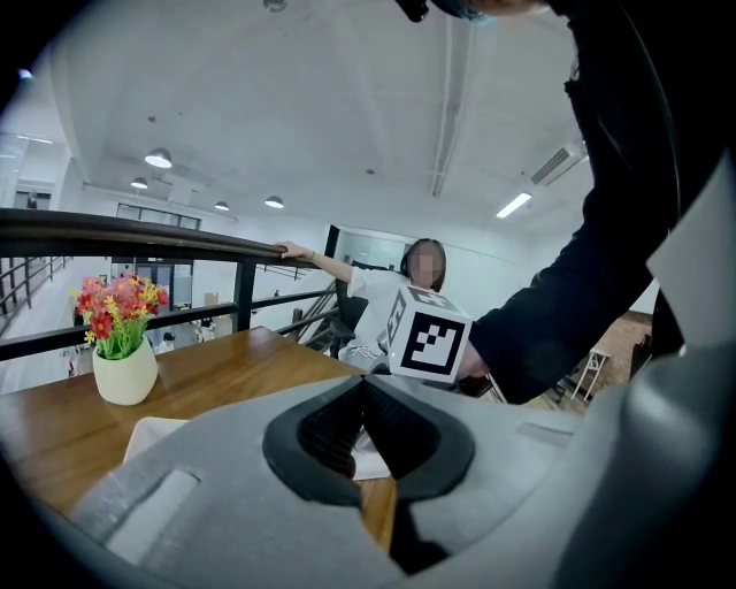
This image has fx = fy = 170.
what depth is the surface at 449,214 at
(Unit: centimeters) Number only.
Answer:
435.8
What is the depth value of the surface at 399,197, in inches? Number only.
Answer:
181.7
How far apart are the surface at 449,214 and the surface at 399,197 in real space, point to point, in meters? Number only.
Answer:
1.493
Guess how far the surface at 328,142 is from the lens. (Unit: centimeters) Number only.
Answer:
306.1
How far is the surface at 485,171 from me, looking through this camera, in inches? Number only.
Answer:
105.2
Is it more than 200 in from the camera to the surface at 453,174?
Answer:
no
